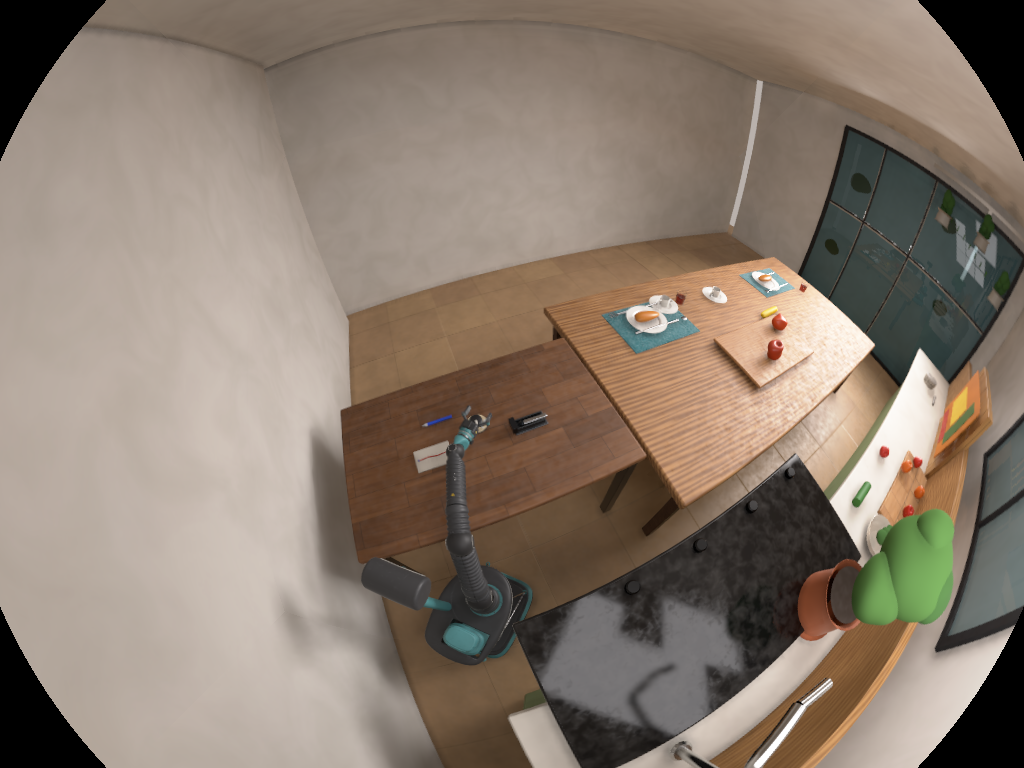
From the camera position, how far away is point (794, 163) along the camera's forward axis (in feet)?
9.915

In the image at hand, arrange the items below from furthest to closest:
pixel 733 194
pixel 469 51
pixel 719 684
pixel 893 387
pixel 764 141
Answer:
1. pixel 733 194
2. pixel 764 141
3. pixel 893 387
4. pixel 469 51
5. pixel 719 684

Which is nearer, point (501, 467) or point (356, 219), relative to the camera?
point (501, 467)

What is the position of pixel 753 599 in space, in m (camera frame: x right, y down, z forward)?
(0.934, 0.834, 0.874)

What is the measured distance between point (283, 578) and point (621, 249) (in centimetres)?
503.8

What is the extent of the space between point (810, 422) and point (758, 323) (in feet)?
4.382

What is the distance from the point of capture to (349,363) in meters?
3.188

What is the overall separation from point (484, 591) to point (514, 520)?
0.922m

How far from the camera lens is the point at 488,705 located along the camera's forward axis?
1313 millimetres

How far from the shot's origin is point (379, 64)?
190.4cm

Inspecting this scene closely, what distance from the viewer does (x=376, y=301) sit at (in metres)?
3.793

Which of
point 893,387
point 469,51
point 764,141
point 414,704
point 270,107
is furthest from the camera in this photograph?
point 764,141

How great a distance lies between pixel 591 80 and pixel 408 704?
219.68 inches

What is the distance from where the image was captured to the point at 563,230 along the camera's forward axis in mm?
4034

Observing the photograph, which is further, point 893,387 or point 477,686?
point 893,387

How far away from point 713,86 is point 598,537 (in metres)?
5.764

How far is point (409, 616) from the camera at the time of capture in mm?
1694

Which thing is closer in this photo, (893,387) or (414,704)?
(414,704)

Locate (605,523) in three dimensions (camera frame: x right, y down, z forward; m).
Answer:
(0.622, 0.928, 2.050)

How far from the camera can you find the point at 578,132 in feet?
10.088

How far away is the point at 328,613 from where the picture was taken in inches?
43.67

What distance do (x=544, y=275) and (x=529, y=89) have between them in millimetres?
2254

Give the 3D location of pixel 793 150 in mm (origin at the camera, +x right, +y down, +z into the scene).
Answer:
(4259, -3533, 2912)
